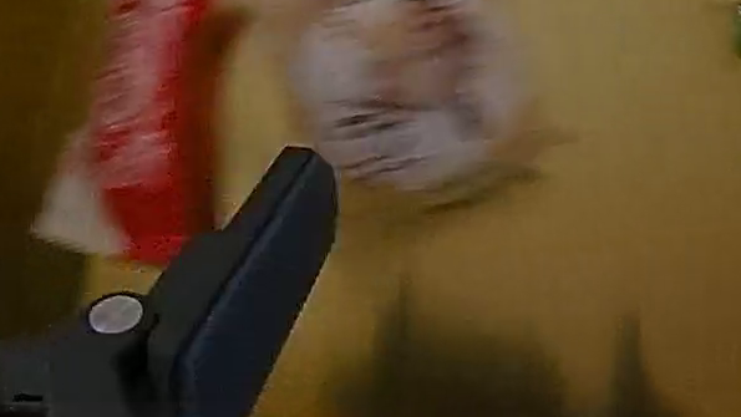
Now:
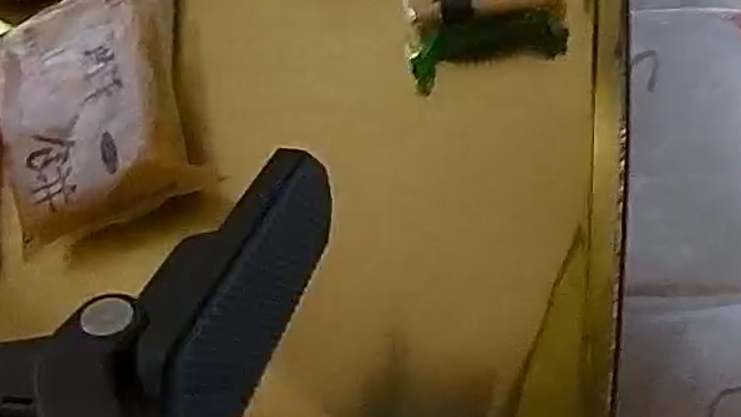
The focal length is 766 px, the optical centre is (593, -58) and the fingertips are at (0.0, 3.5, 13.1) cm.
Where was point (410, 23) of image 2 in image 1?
out of view
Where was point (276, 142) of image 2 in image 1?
[615, 109]
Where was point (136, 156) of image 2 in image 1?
[506, 121]
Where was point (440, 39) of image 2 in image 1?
out of view
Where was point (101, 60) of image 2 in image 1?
[433, 10]
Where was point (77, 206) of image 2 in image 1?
[422, 181]
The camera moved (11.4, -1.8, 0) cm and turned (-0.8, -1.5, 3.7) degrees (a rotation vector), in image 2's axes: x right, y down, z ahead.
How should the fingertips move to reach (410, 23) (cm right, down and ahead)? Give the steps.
Match in image 1: out of view, so can't triangulate
Depth ≈ 23.4 cm
Right of the camera = (x - centre x) · depth / focal length = (410 - 593) · 23.4 / 766 = -5.6 cm
Down from the camera = (y - centre y) · depth / focal length = (23 - (-58)) · 23.4 / 766 = 2.5 cm
From the fingertips = (right, down, depth) - fingertips = (-5.6, 2.5, 23.4) - (0.0, 3.5, 13.1) = (-5.6, -1.0, 10.3) cm
Would closing now pinch that exact spot? no
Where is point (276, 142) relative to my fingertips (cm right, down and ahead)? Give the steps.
Match in image 1: (615, 109)
Lens distortion: too large to triangulate
Depth ≈ 22.1 cm
Right of the camera ≈ -10.0 cm
Down from the camera ≈ 6.3 cm
From the fingertips = (right, down, depth) - fingertips = (-10.0, 6.3, 22.1) - (0.0, 3.5, 13.1) = (-10.0, 2.8, 9.0) cm
Would closing now pinch that exact spot? no
